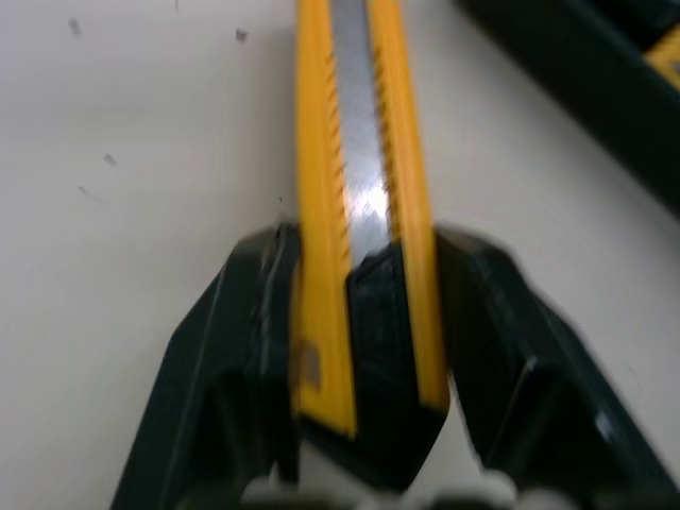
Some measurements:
Okay, the spot at [564, 16] versus the spot at [355, 422]: which one's closer to the camera? the spot at [355, 422]
Between the spot at [324, 439] and the spot at [543, 120], how far is it, in mm? A rough figure will do. 121 mm
Tell me how far into the scene the spot at [395, 361] sits, measured from the camera. Give it in mm. A rough figure will do. 79 mm
which is deeper the spot at [543, 120] or the spot at [324, 439] the spot at [543, 120]
If you measured from the camera, would the spot at [339, 422] or the spot at [327, 57] be closer? the spot at [339, 422]
Could you tell me how far apart the spot at [355, 422] and the spot at [564, 16] really are, in mm? A rough figure will do. 131 mm
